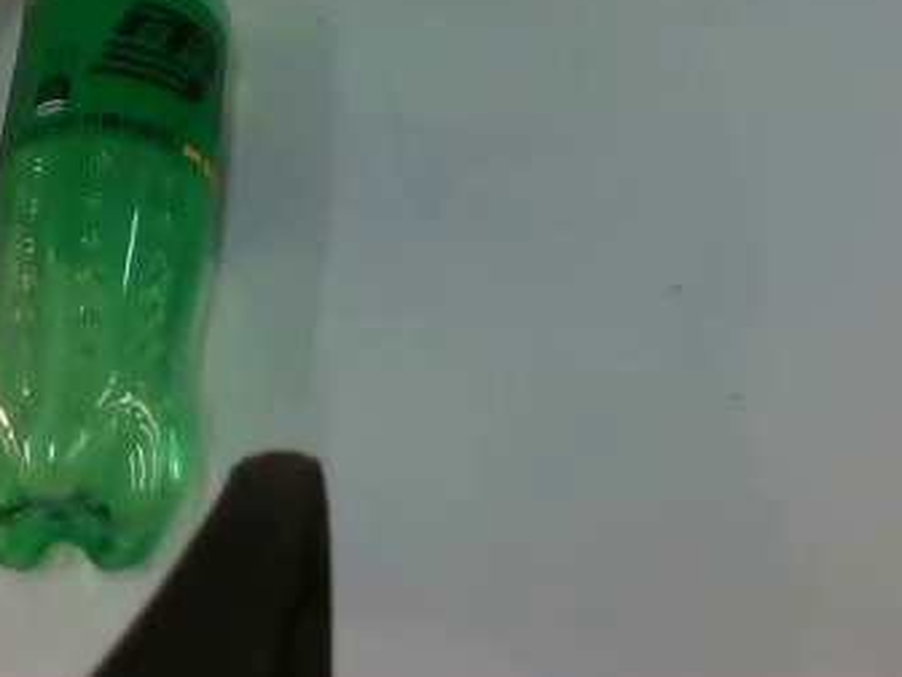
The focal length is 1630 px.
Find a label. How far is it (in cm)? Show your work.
Pixel: (119, 55)
Endpoints: (16, 60), (224, 87)
Size in the image = sqrt((224 - 16)^2 + (87 - 60)^2) = 210 px
Physical size: about 5.8 cm
Depth = focal length * physical size / size in the image = 1630 * 5.8 / 210 = 45.0 cm
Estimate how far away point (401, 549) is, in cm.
41.4
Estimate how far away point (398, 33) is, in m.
0.529
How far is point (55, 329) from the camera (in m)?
0.406
